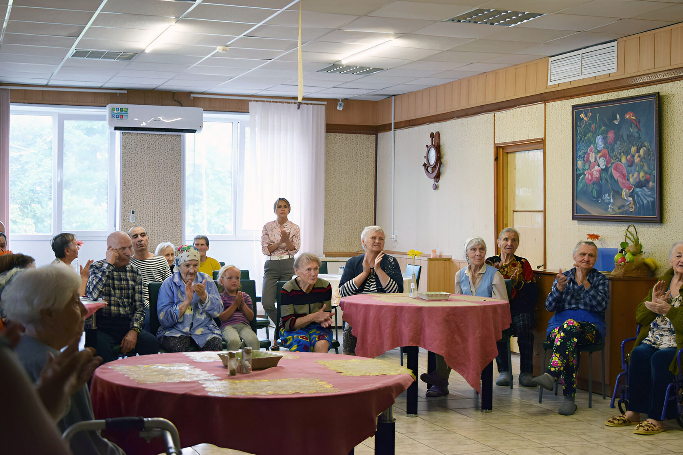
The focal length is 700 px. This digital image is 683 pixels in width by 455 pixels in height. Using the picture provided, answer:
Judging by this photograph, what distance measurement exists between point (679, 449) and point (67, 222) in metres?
8.05

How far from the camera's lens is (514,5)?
5.33 metres

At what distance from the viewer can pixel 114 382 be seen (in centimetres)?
272

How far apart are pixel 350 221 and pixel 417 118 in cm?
192

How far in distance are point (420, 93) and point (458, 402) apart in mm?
5074

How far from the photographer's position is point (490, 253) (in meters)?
7.93

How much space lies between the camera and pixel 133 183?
925 cm

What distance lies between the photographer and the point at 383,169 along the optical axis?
10.3 metres

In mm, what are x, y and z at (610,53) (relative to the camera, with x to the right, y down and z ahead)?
(2451, -1580, 6321)

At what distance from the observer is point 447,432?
4.54 m

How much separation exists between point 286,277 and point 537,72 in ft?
11.7

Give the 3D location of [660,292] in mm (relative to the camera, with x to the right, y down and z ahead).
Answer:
(2185, 444, 4766)

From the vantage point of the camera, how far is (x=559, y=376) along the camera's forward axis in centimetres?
511

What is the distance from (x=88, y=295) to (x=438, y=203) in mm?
5169

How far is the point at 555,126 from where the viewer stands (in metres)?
6.99

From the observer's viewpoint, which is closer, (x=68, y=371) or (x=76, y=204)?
(x=68, y=371)

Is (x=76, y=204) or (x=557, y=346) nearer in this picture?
(x=557, y=346)

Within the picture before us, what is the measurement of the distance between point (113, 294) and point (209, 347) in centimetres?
78

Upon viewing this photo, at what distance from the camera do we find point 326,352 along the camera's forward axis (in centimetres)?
485

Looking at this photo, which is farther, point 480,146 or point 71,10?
point 480,146

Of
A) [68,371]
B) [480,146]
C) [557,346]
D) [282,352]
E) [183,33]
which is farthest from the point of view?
[480,146]

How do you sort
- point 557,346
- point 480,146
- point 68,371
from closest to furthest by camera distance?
point 68,371
point 557,346
point 480,146

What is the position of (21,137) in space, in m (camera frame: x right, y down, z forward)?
(-4.31, -1.21, 9.39)
